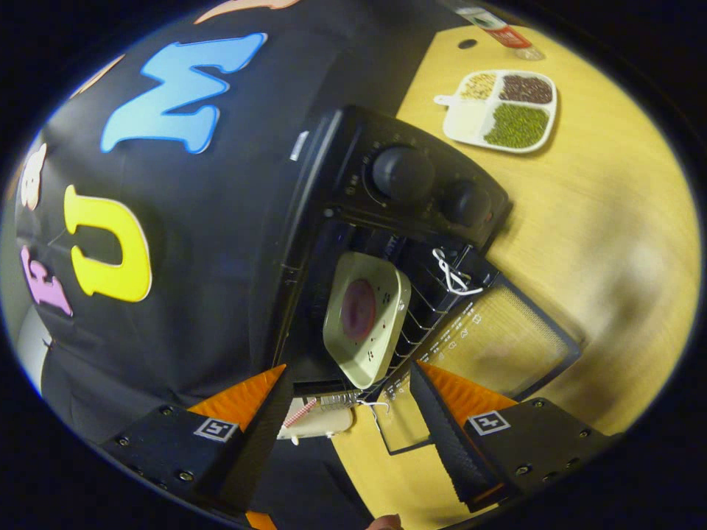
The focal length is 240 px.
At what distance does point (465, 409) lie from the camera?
0.075m

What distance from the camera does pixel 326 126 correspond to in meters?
0.108

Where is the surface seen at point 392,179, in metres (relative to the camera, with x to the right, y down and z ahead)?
(0.021, -0.052, 0.119)

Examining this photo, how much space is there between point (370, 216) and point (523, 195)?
0.167 meters

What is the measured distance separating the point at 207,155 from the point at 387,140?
473mm

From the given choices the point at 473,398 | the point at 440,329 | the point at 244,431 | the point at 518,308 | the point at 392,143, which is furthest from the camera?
the point at 440,329

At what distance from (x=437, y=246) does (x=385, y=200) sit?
76mm

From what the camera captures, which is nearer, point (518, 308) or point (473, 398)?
point (473, 398)

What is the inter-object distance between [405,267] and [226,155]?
457 mm

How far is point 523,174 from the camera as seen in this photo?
17.5cm

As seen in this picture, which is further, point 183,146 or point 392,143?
point 183,146

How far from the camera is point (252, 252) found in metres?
0.554

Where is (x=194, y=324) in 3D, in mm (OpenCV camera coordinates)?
(-495, 208, 592)

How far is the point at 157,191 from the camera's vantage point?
1.257 ft

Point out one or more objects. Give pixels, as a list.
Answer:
- square plate (364, 318)

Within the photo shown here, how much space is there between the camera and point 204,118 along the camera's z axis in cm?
32.8

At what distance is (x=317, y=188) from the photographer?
0.391 feet

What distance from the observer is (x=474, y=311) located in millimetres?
192
